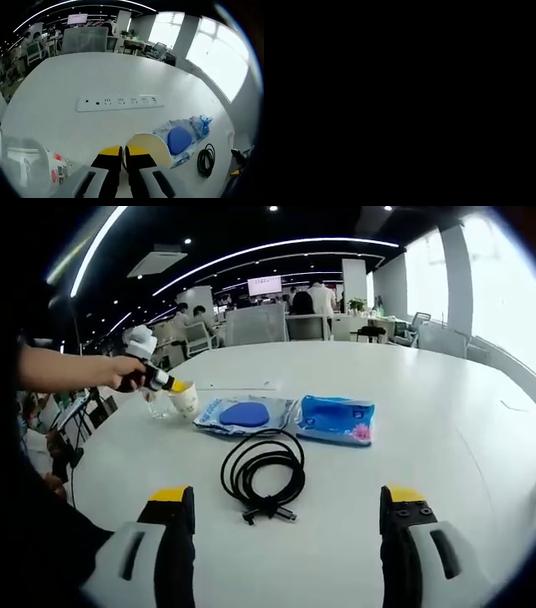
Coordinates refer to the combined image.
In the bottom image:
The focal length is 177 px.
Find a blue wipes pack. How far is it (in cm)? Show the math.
Location: (336, 419)
Endpoints: (332, 442), (337, 397)
Span in the image = sqrt((337 - 332)**2 + (442 - 397)**2) = 45 px
True span ~ 8.2 cm
Depth = focal length * true span / span in the image = 177 * 8.2 / 45 = 32.3 cm
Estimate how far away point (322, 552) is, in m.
0.150
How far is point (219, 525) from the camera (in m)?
0.189
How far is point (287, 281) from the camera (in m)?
4.742
